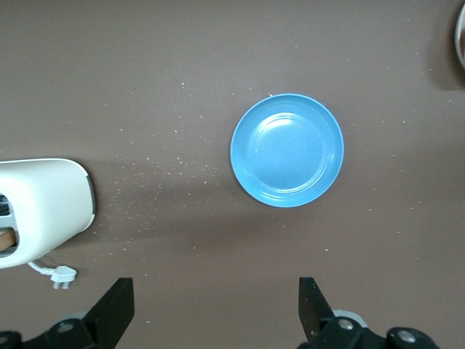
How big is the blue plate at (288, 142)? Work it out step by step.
Real size: about 19.8 cm
Edges: (230, 150), (343, 150)
Size in the image = 343 - 230 = 113 px
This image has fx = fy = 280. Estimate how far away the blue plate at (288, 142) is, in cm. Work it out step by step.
Distance = focal length * real size / size in the image = 280 * 19.8 / 113 = 49.1 cm
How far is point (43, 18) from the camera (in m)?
0.460
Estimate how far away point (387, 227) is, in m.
0.551
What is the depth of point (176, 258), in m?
0.537
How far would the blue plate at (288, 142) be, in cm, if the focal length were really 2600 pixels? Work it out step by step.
Distance = focal length * real size / size in the image = 2600 * 19.8 / 113 = 455.6 cm
